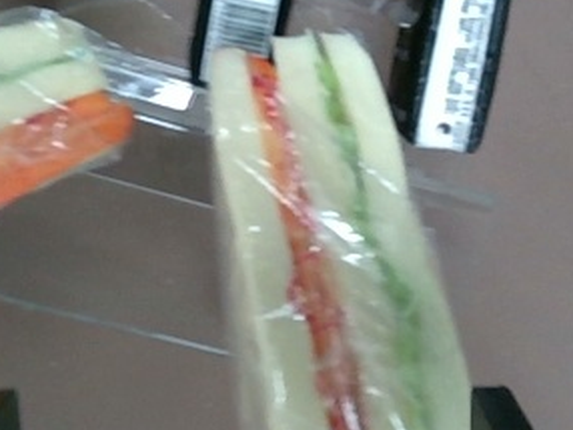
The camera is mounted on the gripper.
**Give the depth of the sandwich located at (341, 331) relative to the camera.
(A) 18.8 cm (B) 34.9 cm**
A

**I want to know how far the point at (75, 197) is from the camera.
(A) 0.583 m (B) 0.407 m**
B

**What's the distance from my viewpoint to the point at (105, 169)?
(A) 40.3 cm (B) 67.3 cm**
A

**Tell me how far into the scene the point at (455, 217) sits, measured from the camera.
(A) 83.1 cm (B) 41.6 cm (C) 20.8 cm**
B

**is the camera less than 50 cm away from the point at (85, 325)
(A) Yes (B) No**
A

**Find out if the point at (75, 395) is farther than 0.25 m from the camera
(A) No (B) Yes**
B

